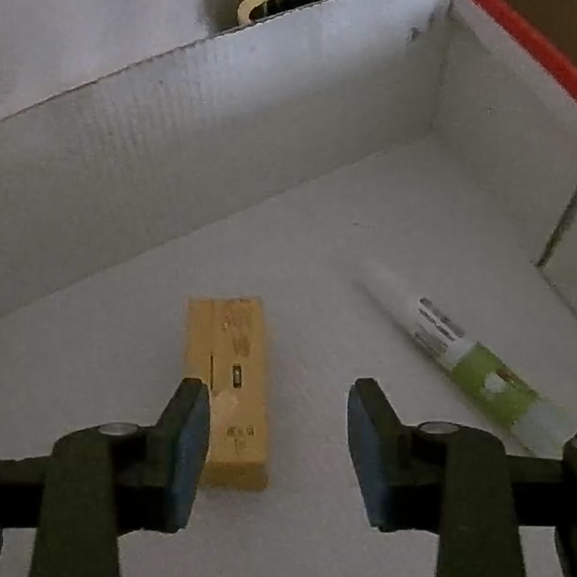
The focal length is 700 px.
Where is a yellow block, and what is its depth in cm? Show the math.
Pixel: (226, 329)
Edges: (224, 299), (228, 486)
Size in pixels = sqrt((228 - 224)^2 + (486 - 299)^2) = 187 px
Real size ≈ 7.5 cm
Depth = focal length * real size / size in pixels = 700 * 7.5 / 187 = 28.1 cm
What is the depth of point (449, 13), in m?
0.310
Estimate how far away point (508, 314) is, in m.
0.315
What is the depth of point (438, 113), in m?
0.359
